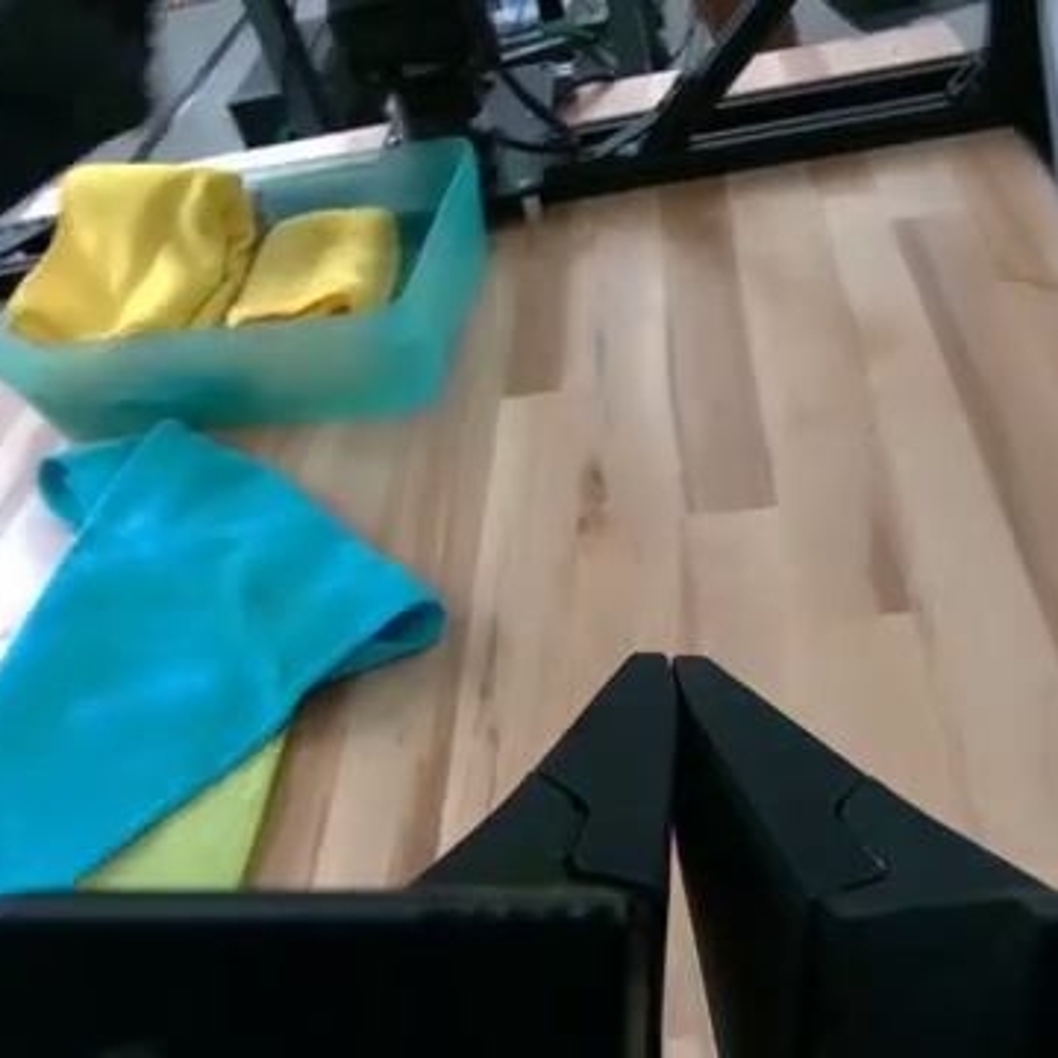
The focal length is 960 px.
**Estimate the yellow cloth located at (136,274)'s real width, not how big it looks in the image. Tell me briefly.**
The yellow cloth located at (136,274): about 11.2 centimeters.

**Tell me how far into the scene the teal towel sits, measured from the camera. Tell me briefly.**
Estimated at 39.6 centimeters.

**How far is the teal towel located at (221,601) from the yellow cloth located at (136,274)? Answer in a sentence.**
It comes to 25.6 centimeters.

